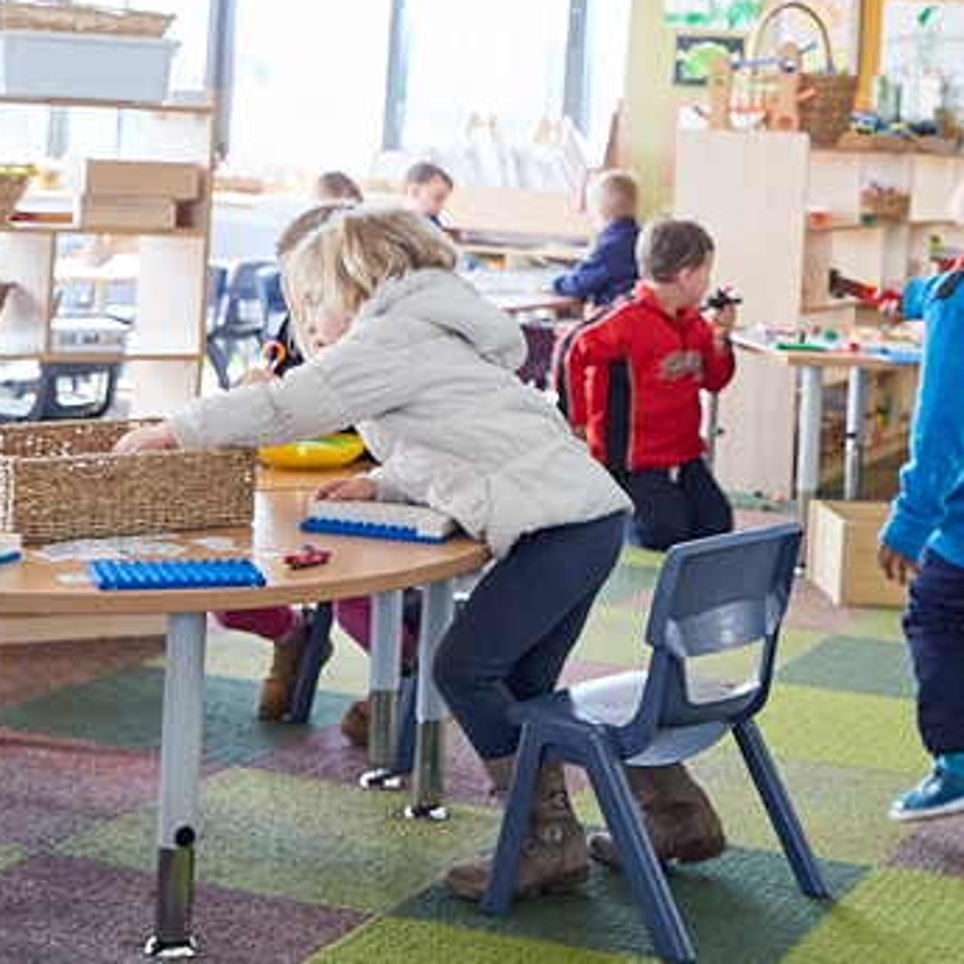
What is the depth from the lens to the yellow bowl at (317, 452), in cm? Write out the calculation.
Opposite edges: (261, 461), (364, 443)
Physical span across the view ~ 19.1 cm
Span in the image = sqrt((364 - 261)**2 + (461 - 443)**2) = 105 px
Focal length ~ 2120 px
Depth = focal length * physical span / span in the image = 2120 * 19.1 / 105 = 385.6 cm
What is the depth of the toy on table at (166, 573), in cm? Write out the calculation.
Opposite edges: (88, 575), (262, 573)
Physical span across the view ~ 23.3 cm
Span in the image = sqrt((262 - 88)**2 + (575 - 573)**2) = 174 px
Depth = focal length * physical span / span in the image = 2120 * 23.3 / 174 = 283.9 cm
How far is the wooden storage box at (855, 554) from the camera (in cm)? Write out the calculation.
Opposite edges: (856, 501), (856, 607)
Physical span across the view ~ 29.4 cm
Span in the image = 607 - 501 = 106 px
Depth = focal length * physical span / span in the image = 2120 * 29.4 / 106 = 588.0 cm
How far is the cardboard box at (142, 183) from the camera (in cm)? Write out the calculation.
Opposite edges: (83, 177), (204, 183)
Physical span across the view ~ 28.4 cm
Span in the image = sqrt((204 - 83)**2 + (183 - 177)**2) = 121 px
Depth = focal length * physical span / span in the image = 2120 * 28.4 / 121 = 497.6 cm
